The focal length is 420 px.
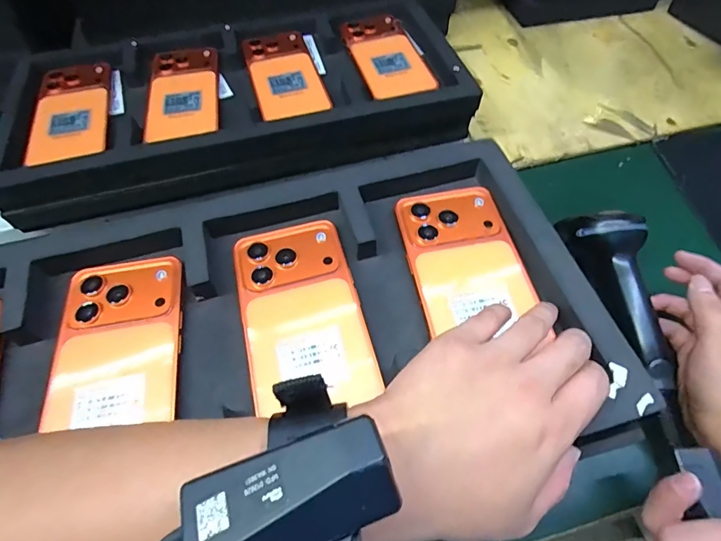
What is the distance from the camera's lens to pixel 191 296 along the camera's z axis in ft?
0.938

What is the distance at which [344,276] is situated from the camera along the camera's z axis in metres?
0.291

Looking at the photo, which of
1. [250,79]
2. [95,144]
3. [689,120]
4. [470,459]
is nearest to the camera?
[470,459]

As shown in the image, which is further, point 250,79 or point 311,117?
point 250,79

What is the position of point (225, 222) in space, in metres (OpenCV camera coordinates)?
(-0.099, -0.036, 0.308)

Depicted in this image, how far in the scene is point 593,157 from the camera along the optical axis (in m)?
0.500

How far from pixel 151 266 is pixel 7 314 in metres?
0.087

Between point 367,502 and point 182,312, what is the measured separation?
0.639ft

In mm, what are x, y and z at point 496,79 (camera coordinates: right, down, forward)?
(184, -259, 569)

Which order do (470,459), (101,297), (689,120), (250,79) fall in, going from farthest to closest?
(689,120)
(250,79)
(101,297)
(470,459)

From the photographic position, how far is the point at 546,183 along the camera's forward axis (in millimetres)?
484

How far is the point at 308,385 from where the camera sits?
0.560 ft

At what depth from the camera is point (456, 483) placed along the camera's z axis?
18.2 cm

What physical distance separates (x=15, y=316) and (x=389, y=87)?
0.390m

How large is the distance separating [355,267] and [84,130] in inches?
13.08

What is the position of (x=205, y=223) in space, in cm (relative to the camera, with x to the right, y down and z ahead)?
(-11.1, -3.4, 30.0)

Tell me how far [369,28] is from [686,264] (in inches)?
16.76

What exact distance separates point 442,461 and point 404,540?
35mm

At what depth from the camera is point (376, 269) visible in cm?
30.2

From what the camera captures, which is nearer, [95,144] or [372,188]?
[372,188]

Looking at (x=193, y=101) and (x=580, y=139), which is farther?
(x=580, y=139)

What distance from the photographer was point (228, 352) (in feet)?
0.894

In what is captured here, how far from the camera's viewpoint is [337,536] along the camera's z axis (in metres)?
0.143
